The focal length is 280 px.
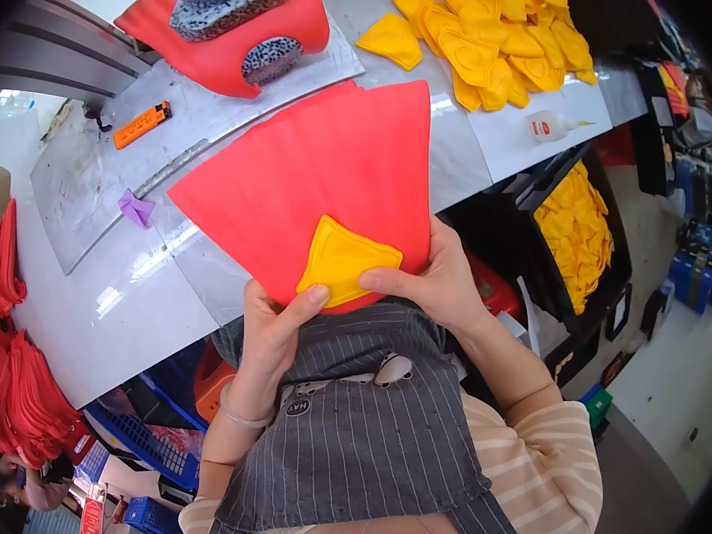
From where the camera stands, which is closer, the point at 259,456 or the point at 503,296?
the point at 259,456

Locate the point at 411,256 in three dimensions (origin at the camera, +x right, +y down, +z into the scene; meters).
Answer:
(0.046, -0.009, 0.223)

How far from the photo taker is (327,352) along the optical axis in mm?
330

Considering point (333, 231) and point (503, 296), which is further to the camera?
point (503, 296)

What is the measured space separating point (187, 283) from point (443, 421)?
0.319m

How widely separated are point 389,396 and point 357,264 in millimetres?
123

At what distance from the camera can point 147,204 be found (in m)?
0.251

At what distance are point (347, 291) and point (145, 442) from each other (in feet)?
5.008

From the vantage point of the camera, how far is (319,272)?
0.206m

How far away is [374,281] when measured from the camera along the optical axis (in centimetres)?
20.4

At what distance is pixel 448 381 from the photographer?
234 millimetres

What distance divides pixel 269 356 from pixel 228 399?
9.9 centimetres

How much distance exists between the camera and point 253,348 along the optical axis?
0.740 feet

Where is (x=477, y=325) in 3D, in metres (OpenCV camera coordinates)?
(0.111, 0.052, 0.229)

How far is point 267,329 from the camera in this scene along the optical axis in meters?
0.209

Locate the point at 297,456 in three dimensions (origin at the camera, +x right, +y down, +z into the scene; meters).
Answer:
(-0.047, 0.156, 0.182)

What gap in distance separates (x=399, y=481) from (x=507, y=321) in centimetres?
56.4

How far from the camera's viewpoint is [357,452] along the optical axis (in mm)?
183

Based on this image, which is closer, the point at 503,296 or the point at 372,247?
the point at 372,247

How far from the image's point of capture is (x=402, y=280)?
0.673ft

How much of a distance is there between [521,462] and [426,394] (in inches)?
4.36
